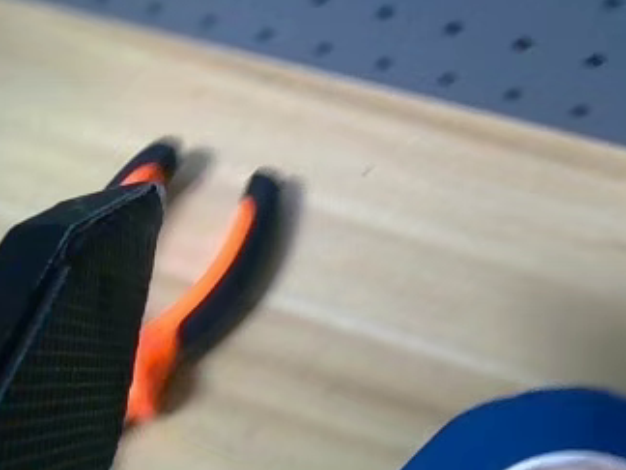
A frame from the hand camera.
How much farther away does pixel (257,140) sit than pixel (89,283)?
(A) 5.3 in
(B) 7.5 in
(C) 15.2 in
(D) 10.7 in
B

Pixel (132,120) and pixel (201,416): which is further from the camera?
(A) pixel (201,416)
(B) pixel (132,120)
B

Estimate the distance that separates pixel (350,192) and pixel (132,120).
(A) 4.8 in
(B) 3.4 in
B

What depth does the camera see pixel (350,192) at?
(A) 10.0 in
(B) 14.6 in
A

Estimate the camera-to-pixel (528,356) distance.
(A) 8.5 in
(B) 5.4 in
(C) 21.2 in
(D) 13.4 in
A

